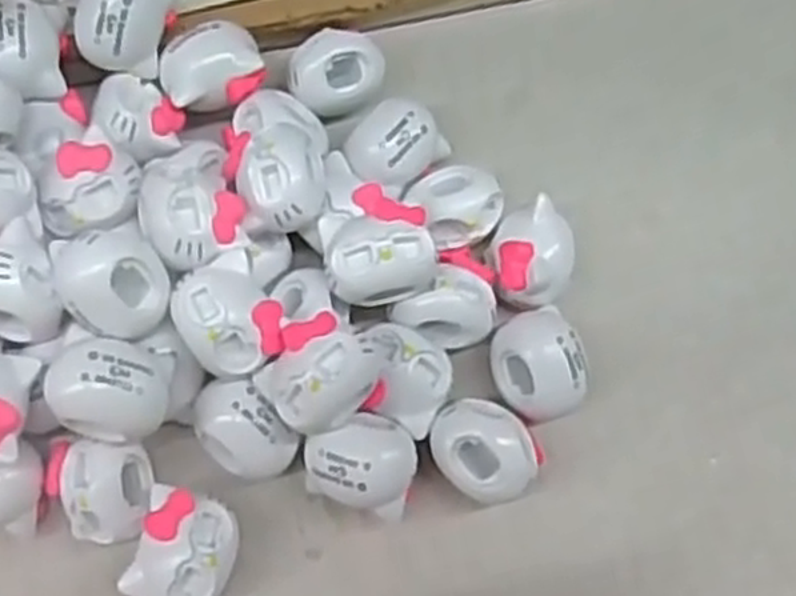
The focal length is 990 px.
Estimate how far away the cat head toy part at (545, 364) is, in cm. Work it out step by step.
Endpoints: (540, 307), (540, 422)
Real size: about 2.8 cm
Size in the image = 422 - 307 = 115 px
Depth = focal length * real size / size in the image = 990 * 2.8 / 115 = 24.1 cm
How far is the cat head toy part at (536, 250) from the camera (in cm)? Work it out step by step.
Endpoints: (538, 194), (538, 307)
Real size: about 2.8 cm
Size in the image = 307 - 194 = 113 px
Depth = focal length * real size / size in the image = 990 * 2.8 / 113 = 24.5 cm
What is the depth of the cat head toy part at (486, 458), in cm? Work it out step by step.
Endpoints: (439, 412), (528, 486)
Real size: about 2.7 cm
Size in the image = sqrt((528 - 439)^2 + (486 - 412)^2) = 116 px
Depth = focal length * real size / size in the image = 990 * 2.7 / 116 = 23.0 cm
